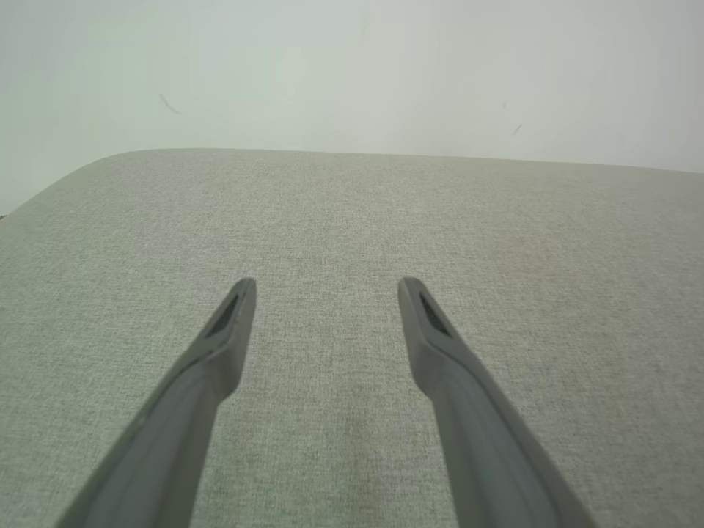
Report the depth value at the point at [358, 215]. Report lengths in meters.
0.284
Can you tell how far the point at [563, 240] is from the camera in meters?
0.272
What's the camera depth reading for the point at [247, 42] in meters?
0.499
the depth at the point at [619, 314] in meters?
0.218
